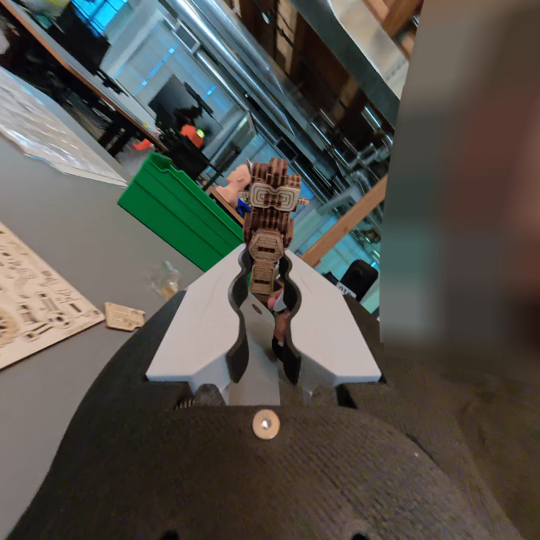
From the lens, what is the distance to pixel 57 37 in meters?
2.229

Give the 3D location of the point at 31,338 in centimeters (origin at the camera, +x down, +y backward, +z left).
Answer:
(4.0, -13.4, 14.1)

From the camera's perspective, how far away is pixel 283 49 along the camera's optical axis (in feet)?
12.698

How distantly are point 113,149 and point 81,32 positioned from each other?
1171 millimetres

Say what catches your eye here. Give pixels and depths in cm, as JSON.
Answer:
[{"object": "small wooden offcut", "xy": [124, 315], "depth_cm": 20.3}, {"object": "wooden model", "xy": [270, 216], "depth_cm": 12.3}, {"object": "tabletop", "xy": [73, 233], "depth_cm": 23.5}]

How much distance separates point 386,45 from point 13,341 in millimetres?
3058

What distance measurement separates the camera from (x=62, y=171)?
0.311m

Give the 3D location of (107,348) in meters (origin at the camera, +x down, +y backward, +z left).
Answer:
(0.058, -0.170, 0.122)

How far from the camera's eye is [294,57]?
364.2 cm

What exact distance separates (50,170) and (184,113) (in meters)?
3.175

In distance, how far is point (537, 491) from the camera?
143mm

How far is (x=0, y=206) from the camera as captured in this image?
7.48 inches

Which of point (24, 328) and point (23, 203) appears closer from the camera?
point (24, 328)

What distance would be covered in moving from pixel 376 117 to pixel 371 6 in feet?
3.612

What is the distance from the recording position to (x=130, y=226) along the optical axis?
35.0 centimetres

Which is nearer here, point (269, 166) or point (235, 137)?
point (269, 166)

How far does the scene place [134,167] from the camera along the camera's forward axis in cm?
272.3

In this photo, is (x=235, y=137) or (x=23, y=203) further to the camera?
(x=235, y=137)
